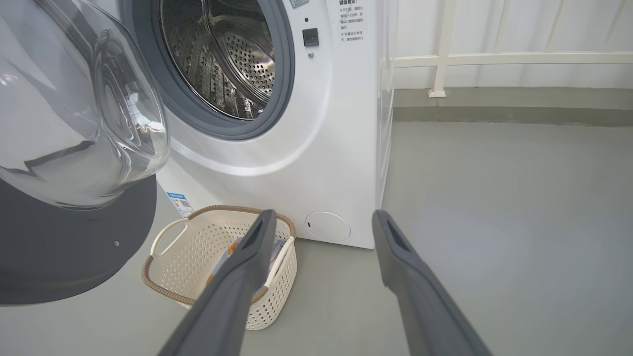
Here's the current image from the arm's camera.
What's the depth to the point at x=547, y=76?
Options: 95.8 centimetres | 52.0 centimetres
95.8 centimetres

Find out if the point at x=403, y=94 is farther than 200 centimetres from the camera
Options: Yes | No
No

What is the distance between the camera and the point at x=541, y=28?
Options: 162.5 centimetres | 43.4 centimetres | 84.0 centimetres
84.0 centimetres

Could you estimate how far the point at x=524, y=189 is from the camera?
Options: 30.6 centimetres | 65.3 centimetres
65.3 centimetres

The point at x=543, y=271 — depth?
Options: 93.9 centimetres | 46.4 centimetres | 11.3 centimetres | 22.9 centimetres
46.4 centimetres

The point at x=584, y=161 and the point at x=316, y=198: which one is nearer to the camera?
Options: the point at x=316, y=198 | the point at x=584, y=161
the point at x=316, y=198

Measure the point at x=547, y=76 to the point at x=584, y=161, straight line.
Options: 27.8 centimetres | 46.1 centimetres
46.1 centimetres

